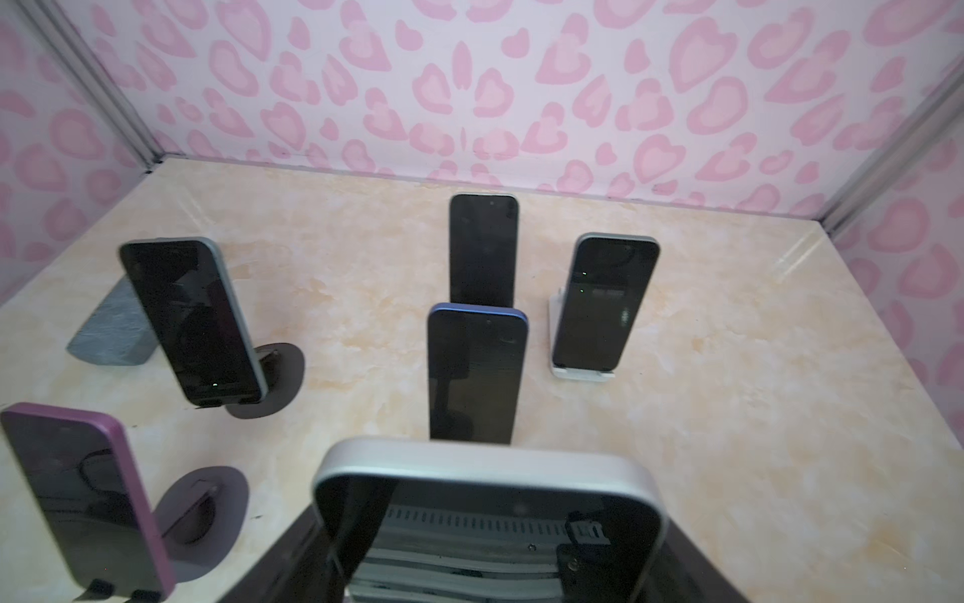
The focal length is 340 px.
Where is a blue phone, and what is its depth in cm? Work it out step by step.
Pixel: (477, 335)
Endpoints: (428, 370), (521, 376)
Size in the image = √((521 − 428)² + (376 − 370)²) = 93 px
Real size ≈ 6.9 cm
Depth = focal length × real size ÷ size in the image = 340 × 6.9 ÷ 93 = 25.2 cm
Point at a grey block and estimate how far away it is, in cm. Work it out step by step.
Pixel: (115, 340)
Endpoints: (94, 311), (149, 356)
Size in the image = √((149 − 94)² + (356 − 311)²) = 71 px
Real size ≈ 7.8 cm
Depth = focal length × real size ÷ size in the image = 340 × 7.8 ÷ 71 = 37.4 cm
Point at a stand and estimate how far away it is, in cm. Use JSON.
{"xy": [567, 373], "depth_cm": 37.1}
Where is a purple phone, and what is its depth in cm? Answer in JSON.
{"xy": [112, 513], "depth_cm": 21.0}
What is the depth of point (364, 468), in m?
0.06
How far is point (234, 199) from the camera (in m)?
0.55
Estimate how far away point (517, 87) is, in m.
0.48
